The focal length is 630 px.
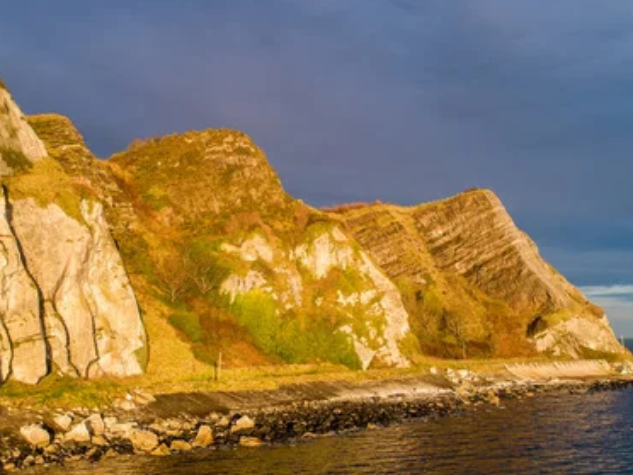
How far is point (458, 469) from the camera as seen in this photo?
133 ft

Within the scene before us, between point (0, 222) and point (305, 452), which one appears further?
point (0, 222)

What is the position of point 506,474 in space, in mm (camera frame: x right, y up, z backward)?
(12028, -14998, -39132)

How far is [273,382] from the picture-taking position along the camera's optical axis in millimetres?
71157

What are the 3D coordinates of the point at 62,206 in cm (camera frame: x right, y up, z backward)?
(-2588, 308, -6445)

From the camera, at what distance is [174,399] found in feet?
195

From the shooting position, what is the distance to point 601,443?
50.6m

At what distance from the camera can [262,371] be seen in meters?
75.9

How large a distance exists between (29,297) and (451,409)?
44.7m

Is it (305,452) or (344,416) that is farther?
(344,416)

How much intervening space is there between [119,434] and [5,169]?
33308 mm

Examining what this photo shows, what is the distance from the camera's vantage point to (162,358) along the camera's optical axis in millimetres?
69217

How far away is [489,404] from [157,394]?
3959 cm

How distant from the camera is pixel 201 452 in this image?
147ft

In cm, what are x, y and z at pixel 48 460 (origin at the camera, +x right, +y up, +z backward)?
(-1751, -1460, -4100)

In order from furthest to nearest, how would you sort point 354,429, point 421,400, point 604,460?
point 421,400, point 354,429, point 604,460

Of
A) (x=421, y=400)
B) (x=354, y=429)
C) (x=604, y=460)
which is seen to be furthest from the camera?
(x=421, y=400)

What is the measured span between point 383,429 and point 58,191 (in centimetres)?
4073

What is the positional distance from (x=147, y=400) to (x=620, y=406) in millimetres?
56359

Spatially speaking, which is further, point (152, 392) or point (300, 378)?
point (300, 378)

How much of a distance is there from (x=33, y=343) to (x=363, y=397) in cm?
3706

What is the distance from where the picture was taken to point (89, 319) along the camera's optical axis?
63.2 metres

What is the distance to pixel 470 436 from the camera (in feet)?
173
